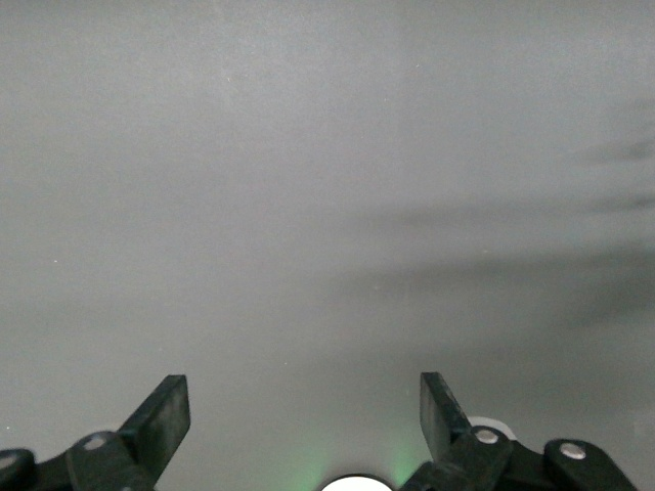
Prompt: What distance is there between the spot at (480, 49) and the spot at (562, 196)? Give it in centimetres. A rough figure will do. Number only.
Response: 22

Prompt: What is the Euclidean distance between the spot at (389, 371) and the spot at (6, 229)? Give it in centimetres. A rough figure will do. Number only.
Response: 59

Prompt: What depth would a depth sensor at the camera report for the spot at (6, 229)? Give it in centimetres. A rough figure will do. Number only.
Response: 55

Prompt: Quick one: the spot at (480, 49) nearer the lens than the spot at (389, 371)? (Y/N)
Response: Y

